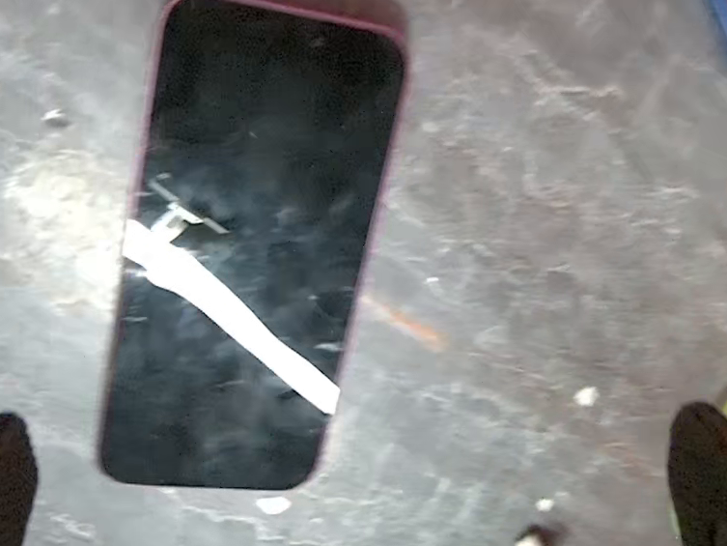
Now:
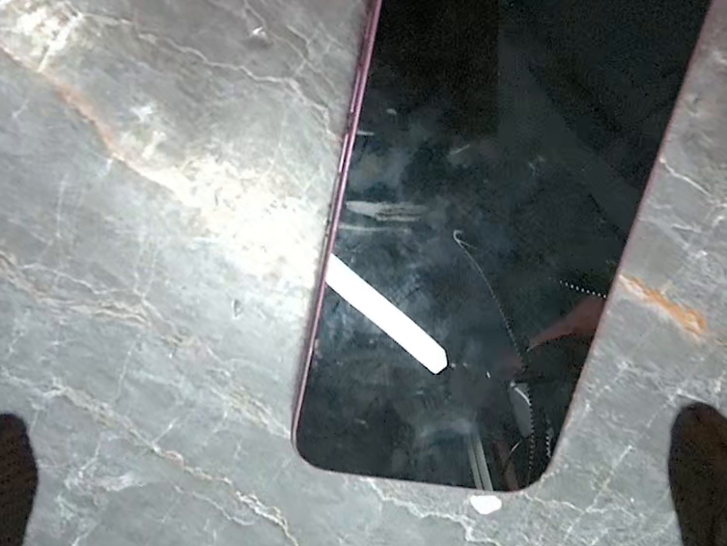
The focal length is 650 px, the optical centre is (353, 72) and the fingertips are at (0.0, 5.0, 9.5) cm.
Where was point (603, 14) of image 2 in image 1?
[325, 99]
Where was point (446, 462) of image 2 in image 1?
[231, 468]
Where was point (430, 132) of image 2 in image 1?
[196, 192]
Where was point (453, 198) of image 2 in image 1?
[219, 244]
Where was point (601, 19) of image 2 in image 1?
[324, 102]
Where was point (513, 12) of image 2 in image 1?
[256, 97]
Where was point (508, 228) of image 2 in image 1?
[265, 266]
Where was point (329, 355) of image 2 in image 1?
[124, 381]
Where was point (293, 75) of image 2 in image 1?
[87, 148]
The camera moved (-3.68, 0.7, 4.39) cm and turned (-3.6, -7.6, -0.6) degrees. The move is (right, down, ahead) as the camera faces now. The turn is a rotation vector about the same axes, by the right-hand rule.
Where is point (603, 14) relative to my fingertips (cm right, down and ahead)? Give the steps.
In image 1: (325, 99)
Lens distortion: small
Without the rotation = (325, 99) rotated by (3.6, 7.6, 0.6) degrees = (411, 58)
Disparity in x = 411 − 603 = -192 px
Pixels from centre = 411 − 353 = 58 px
Depth = (focal length × move right − pixels from centre × move ahead) ÷ disparity = (650 × (-3.68) − 58 × 4.39) ÷ (-192) = (-2392 − 254.62) ÷ (-192) = -2646.62 ÷ (-192) = 13.8 cm
Right of the camera = (x − centre x) × depth ÷ focal length = (603 − 353) × 13.8 ÷ 650 = 5.3 cm
Down from the camera = (y − centre y) × depth ÷ focal length = (14 − 72) × 13.8 ÷ 650 = -1.2 cm
From the fingertips = (right, down, depth) − fingertips = (5.3, -1.2, 13.8) − (0.0, 5.0, 9.5) = (5.3, -6.2, 4.3) cm
Between the fingers? no
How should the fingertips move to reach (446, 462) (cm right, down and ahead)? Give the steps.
In image 1: (231, 468)
Lens distortion: small
Without the rotation = (231, 468) rotated by (3.6, 7.6, 0.6) degrees = (318, 408)
Disparity in x = 318 − 446 = -128 px
Pixels from centre = 318 − 353 = -35 px
Depth = (focal length × move right − pixels from centre × move ahead) ÷ disparity = (650 × (-3.68) − (-35) × 4.39) ÷ (-128) = (-2392 − (-153.65)) ÷ (-128) = -2238.35 ÷ (-128) = 17.5 cm
Right of the camera ≈ 2.5 cm
Down from the camera ≈ 9.8 cm
From the fingertips = (right, down, depth) − fingertips = (2.5, 9.8, 17.5) − (0.0, 5.0, 9.5) = (2.5, 4.8, 8.0) cm
Between the fingers? no
